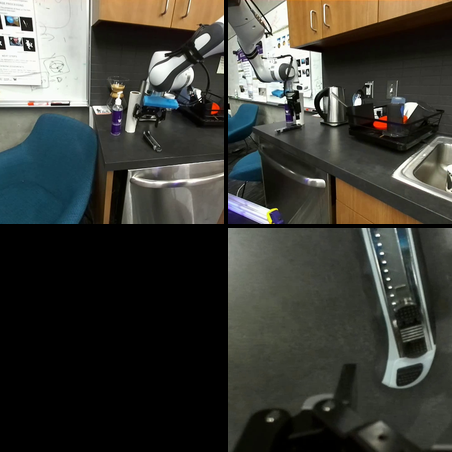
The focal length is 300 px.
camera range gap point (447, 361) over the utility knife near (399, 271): 0.038 m.
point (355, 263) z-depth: 0.192 m.
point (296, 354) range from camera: 0.220 m.
